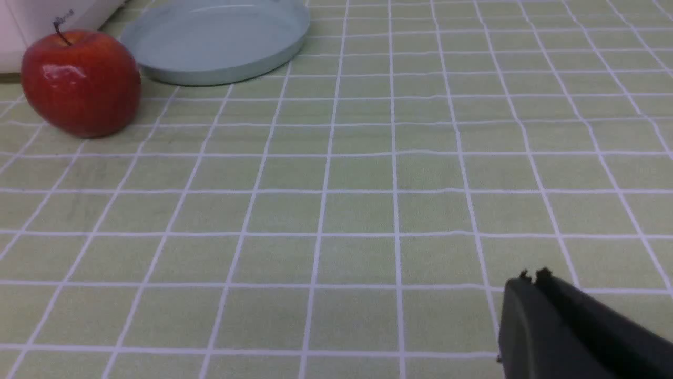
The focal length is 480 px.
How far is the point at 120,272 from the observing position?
0.281 meters

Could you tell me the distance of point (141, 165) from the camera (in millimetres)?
354

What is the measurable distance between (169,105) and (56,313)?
0.683 feet

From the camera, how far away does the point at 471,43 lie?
0.467 metres

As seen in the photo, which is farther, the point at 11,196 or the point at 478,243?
the point at 11,196

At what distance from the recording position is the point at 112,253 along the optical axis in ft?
0.958

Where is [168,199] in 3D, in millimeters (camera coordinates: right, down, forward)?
(-121, 1, 326)

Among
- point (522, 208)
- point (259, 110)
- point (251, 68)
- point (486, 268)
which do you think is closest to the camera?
point (486, 268)

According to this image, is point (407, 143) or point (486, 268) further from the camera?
point (407, 143)

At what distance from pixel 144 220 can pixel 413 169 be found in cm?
18.3

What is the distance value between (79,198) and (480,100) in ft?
1.021

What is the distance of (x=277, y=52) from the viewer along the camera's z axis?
440 mm

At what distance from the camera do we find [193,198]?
325 mm

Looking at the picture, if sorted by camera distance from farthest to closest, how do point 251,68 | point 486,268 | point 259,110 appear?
1. point 251,68
2. point 259,110
3. point 486,268

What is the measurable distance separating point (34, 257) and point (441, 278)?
24.6 centimetres

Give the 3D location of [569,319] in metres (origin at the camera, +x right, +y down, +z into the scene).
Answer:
(0.042, 0.023, 0.091)

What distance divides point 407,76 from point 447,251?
0.674ft

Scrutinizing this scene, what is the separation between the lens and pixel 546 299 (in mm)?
97

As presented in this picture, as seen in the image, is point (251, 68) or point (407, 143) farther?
point (251, 68)

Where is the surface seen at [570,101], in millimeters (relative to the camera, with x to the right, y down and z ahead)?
(180, -78, 385)

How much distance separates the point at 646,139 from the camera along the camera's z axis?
1.130 feet

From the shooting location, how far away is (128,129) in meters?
0.389

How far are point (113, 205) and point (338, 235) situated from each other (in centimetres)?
15.7
